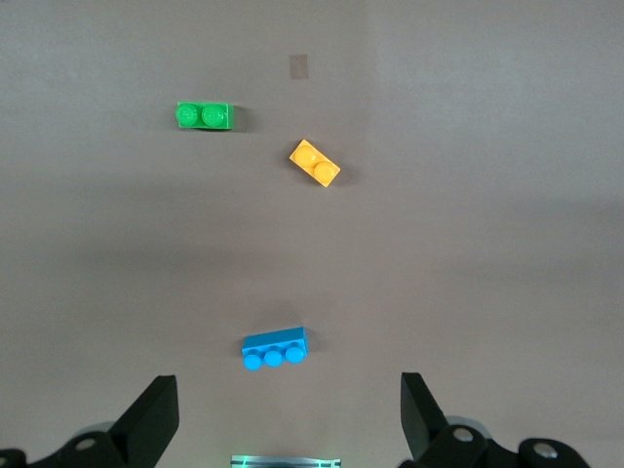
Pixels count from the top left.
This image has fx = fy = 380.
<question>If the robot grabbed at the view's centre and missed the green two-stud brick at (205, 115), on which side of the green two-stud brick at (205, 115) did that attempt land, left or right? Answer in JSON.</question>
<answer>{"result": "right"}</answer>
<question>If the image were rotated by 180 degrees, would the green two-stud brick at (205, 115) lie to the left or right of the yellow block at (314, 164)? Answer in JSON.</question>
<answer>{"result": "right"}</answer>
